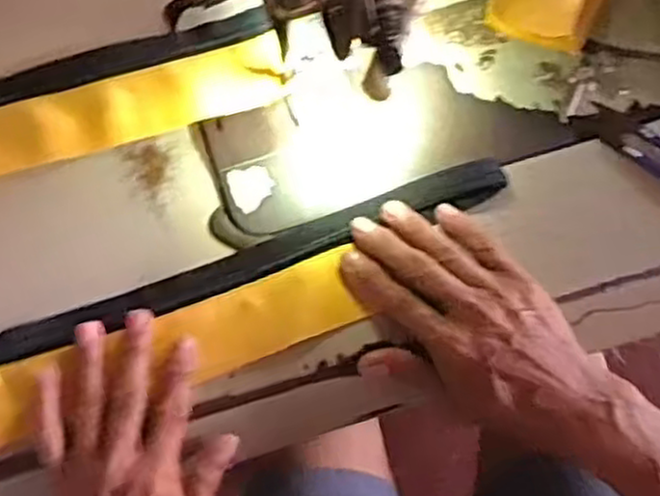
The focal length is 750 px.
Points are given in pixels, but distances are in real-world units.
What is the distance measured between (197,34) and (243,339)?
21.3 centimetres

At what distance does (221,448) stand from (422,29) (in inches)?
12.27

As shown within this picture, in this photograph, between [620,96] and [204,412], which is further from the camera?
[620,96]

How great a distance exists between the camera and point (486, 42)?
52.0 cm

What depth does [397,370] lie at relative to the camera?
44.5 cm

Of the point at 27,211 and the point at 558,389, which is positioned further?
the point at 27,211

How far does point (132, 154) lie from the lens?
49.0cm

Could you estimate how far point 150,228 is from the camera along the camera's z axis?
47.4 centimetres

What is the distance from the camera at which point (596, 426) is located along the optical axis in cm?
41.3

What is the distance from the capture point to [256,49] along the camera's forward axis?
0.51 m

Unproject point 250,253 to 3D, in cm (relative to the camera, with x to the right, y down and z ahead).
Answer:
(-5.1, 0.4, 47.2)

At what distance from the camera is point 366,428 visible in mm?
628

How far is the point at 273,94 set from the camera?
0.50m

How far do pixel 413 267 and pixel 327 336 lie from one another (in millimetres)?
67

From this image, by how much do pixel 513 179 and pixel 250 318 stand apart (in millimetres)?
190

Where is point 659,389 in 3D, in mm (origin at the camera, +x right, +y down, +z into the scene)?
(533, 231, 1230)

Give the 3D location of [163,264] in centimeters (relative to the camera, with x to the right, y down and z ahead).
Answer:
(-10.6, 1.1, 46.7)

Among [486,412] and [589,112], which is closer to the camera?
[486,412]

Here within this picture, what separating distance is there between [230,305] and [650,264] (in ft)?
0.88

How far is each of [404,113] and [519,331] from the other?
0.552 feet

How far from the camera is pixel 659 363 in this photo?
123.8 cm
